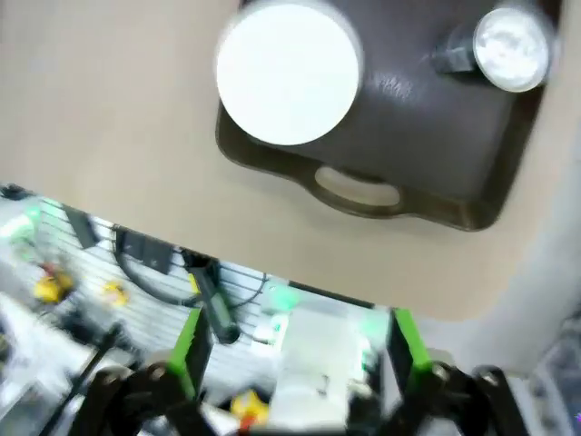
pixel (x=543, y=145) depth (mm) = 265
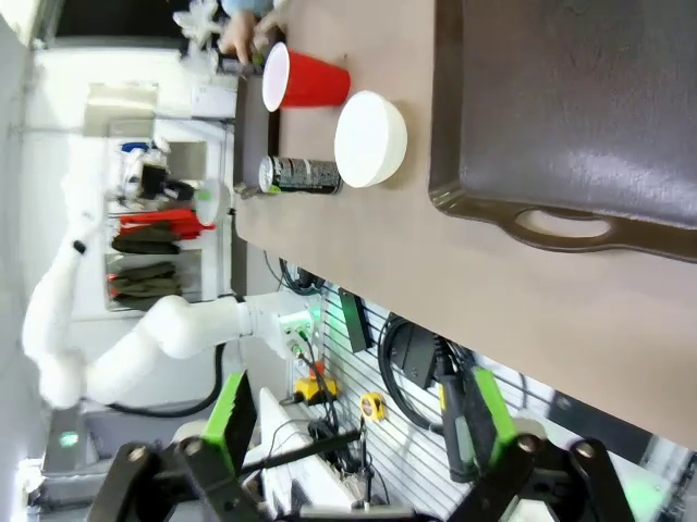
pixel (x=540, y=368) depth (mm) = 315
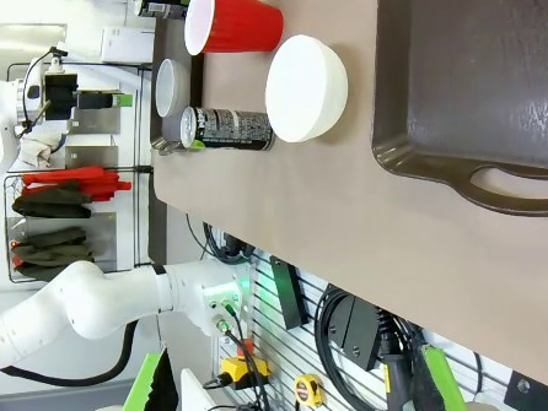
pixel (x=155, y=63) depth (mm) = 997
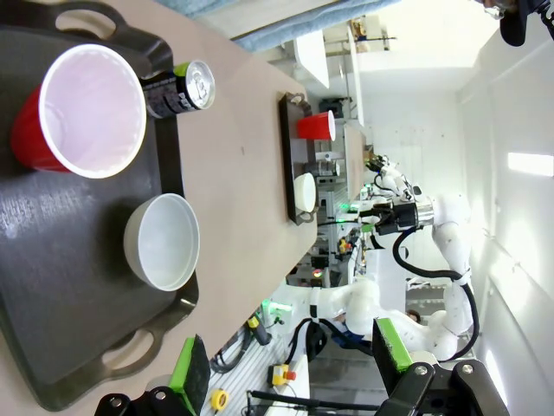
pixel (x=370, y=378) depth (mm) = 3417
